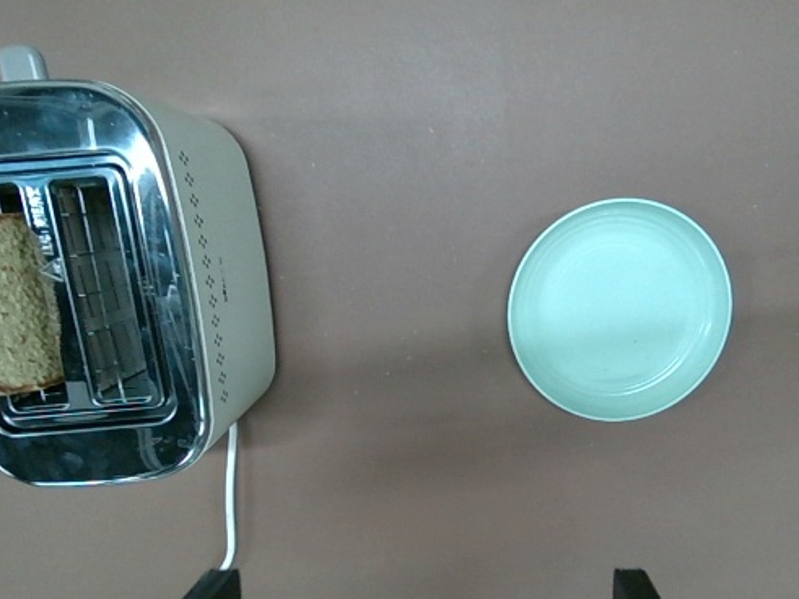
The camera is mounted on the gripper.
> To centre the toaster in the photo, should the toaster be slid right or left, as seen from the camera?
Right
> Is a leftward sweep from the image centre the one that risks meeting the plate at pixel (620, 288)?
No
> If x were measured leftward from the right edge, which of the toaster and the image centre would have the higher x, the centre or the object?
The object
